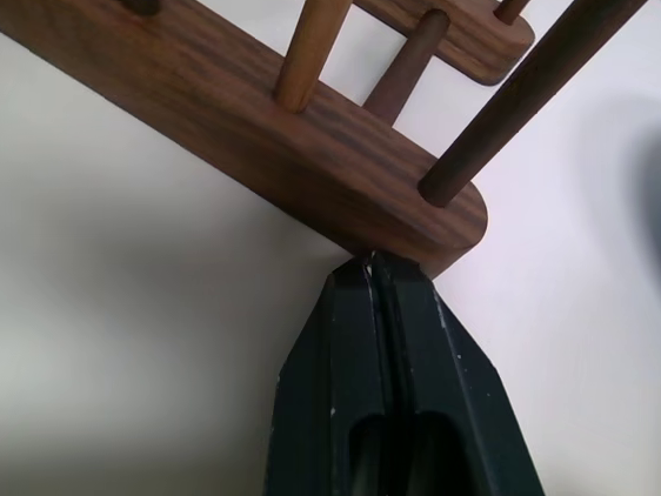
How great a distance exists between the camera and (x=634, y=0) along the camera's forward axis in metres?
0.06

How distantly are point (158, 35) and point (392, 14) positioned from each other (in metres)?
0.11

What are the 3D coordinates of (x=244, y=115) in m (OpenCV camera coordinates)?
(-0.018, -0.027, 0.094)

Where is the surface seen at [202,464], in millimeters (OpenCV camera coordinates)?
(-23, 39, 83)

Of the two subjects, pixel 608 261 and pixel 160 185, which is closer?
pixel 160 185

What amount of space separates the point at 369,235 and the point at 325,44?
0.134ft

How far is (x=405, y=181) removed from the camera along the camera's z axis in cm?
9.7

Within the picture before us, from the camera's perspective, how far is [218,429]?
0.09 m

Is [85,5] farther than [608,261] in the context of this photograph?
No

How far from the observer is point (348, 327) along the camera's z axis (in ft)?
0.23

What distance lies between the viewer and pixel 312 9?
7.7cm

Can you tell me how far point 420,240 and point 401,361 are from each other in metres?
0.04

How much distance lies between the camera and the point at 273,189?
0.11 m

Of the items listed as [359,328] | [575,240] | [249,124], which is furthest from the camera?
[575,240]

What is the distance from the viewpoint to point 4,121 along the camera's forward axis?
0.329 ft

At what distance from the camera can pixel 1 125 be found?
0.327 ft

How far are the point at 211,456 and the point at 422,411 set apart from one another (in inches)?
1.80

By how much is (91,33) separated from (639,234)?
0.584 ft

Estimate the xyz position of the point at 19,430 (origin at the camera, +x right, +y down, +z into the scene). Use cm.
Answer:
(-5.2, 3.1, 7.6)

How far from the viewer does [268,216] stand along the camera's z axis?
11.3 centimetres

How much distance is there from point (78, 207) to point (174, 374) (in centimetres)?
4.1

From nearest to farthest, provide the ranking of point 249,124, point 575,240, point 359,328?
point 359,328 → point 249,124 → point 575,240

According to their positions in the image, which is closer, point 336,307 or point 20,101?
point 336,307
